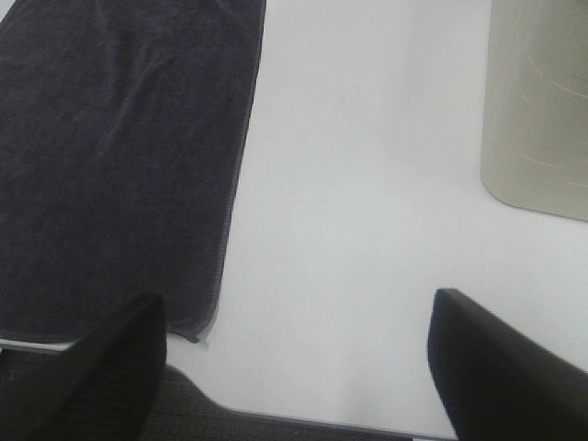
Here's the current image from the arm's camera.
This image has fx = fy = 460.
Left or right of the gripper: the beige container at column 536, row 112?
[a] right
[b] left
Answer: a
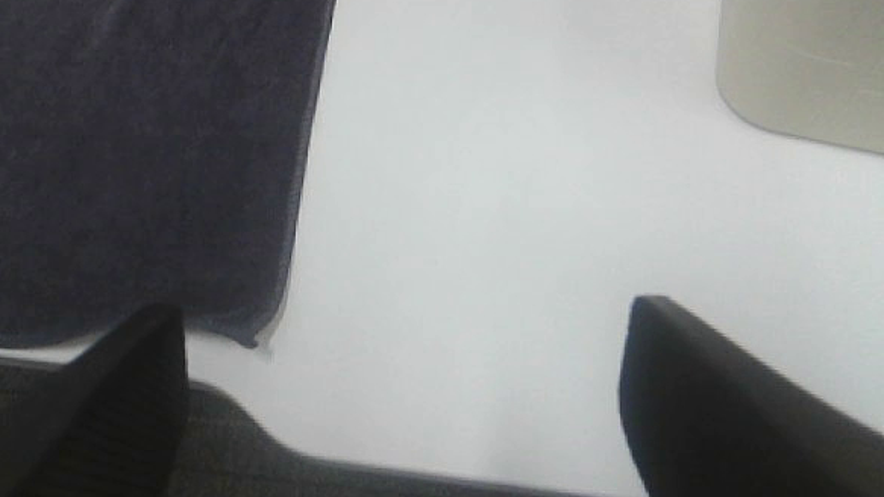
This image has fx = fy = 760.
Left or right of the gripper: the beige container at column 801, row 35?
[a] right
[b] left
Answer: a
